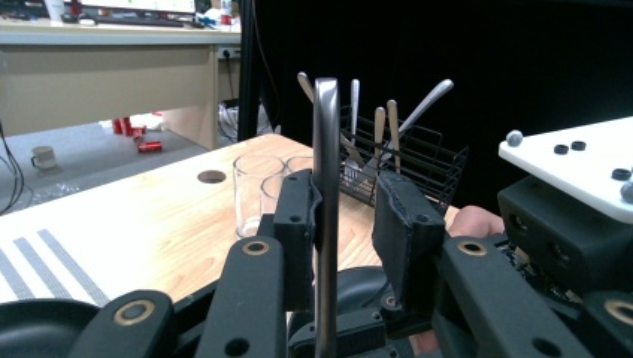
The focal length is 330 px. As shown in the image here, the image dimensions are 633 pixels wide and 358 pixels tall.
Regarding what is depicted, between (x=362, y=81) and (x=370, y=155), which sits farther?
(x=362, y=81)

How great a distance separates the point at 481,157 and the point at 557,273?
1.189 metres

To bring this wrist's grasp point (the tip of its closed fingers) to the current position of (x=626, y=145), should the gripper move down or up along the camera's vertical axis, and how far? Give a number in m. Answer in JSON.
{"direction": "up", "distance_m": 0.019}

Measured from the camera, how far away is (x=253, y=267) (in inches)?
2.49

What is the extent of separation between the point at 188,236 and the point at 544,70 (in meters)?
1.112

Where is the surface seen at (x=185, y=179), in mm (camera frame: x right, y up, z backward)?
(-223, -1, -556)

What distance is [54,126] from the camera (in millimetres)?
1386

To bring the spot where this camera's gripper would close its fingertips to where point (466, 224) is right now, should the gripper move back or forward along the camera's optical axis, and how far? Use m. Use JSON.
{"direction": "forward", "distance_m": 0.057}

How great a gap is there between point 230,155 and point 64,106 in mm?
1204

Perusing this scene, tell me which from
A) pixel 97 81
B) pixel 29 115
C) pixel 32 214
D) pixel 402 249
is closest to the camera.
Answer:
pixel 402 249

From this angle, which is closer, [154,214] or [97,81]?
[154,214]

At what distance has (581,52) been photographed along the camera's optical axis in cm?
92.3

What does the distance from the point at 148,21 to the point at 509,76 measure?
1.819m

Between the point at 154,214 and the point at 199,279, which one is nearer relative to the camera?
the point at 199,279

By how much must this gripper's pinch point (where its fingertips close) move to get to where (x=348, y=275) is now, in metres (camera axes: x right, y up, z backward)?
(0.027, -0.100, -0.246)

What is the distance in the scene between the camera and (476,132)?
45.90 inches

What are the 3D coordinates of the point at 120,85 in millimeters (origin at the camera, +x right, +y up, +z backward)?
(-940, 448, -1545)

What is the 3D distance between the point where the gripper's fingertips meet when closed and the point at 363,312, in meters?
0.057

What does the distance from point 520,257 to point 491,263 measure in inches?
3.80

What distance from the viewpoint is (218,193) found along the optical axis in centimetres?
53.3

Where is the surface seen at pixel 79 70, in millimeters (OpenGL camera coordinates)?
(-1017, 467, -1384)

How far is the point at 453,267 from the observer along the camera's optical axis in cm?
6.5

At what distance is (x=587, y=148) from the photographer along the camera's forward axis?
11.6 cm

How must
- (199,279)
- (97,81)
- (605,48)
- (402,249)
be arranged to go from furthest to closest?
(97,81), (605,48), (199,279), (402,249)

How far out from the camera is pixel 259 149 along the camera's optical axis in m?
0.699

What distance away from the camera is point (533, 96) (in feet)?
3.355

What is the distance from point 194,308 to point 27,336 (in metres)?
0.322
